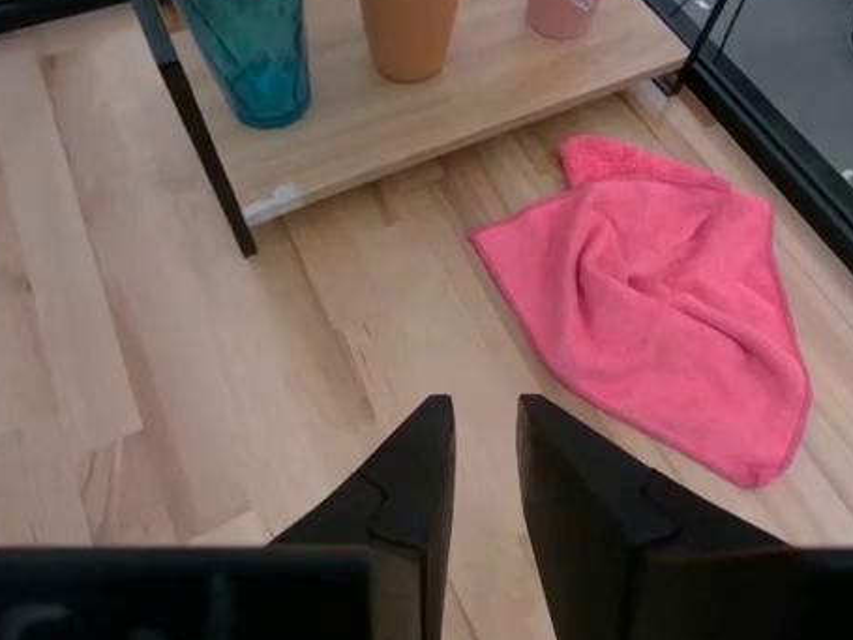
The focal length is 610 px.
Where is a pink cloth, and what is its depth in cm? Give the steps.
Position in the image: (630, 263)
Edge pixels: (519, 213), (807, 374)
Size in pixels = √((807 - 519)² + (374 - 213)²) = 330 px
True size ≈ 23.7 cm
Distance = focal length · true size / size in pixels = 610 · 23.7 / 330 = 43.8 cm
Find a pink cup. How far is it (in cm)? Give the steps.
Position in the image: (572, 2)
Edge pixels: (527, 5), (597, 5)
Size in pixels = 597 - 527 = 70 px
True size ≈ 5.6 cm
Distance = focal length · true size / size in pixels = 610 · 5.6 / 70 = 48.8 cm
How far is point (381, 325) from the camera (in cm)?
43.9
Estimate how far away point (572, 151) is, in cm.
50.1
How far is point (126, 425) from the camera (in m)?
0.396
